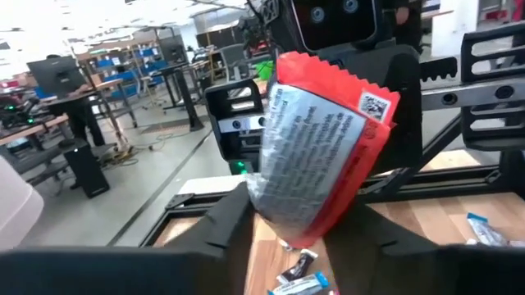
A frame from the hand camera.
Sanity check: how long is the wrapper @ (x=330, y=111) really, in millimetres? about 52 millimetres
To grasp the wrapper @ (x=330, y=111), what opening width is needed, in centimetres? about 3.0 centimetres
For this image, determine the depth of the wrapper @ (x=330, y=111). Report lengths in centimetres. about 6.6 centimetres
